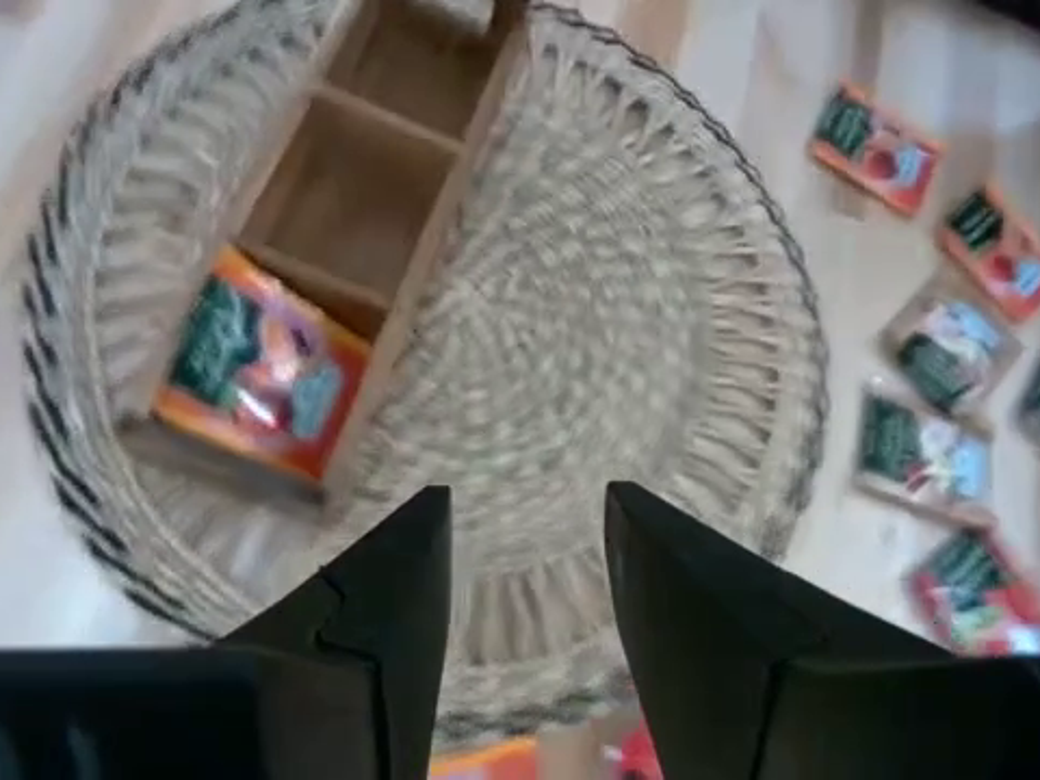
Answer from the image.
**will need to grip the orange tea packet at <256, 393>, how wide is it
In m, please. A rough figure will do.**
0.06

**which is nearer, the orange tea packet at <256, 393> or the dark green label at <891, 453>**
orange tea packet

